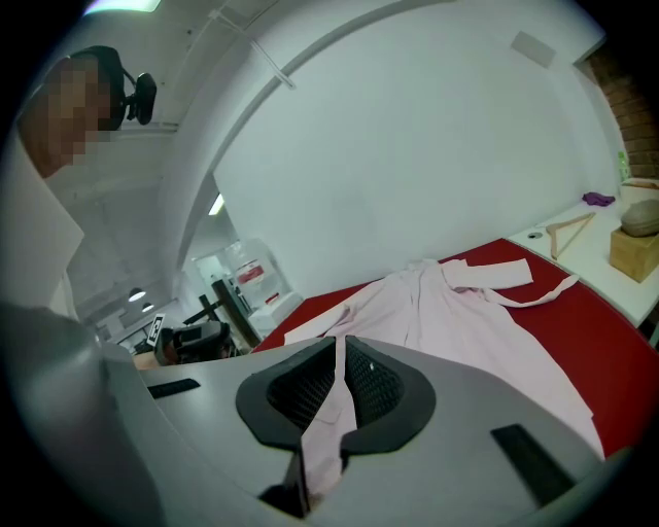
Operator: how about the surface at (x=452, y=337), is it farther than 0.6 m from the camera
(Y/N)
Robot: N
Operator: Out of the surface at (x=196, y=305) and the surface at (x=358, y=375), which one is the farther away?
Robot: The surface at (x=196, y=305)
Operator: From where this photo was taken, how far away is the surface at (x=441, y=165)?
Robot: 0.512 m
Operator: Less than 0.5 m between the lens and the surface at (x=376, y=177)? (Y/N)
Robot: N
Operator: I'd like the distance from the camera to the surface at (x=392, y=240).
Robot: 0.705 m
